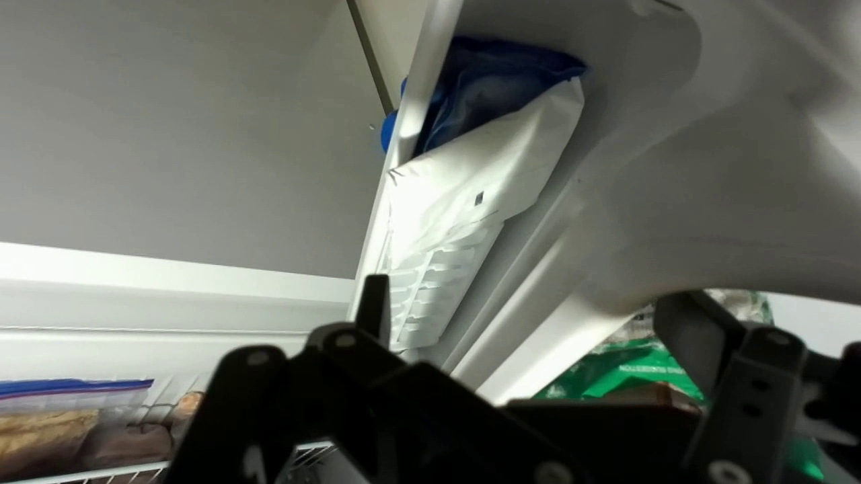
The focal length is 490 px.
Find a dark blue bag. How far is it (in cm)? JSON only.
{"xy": [504, 88], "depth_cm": 31.0}
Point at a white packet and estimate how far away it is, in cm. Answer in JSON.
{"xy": [484, 181], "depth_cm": 33.1}
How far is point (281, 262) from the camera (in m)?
0.661
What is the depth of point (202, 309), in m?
0.643
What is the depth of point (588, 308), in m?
0.168
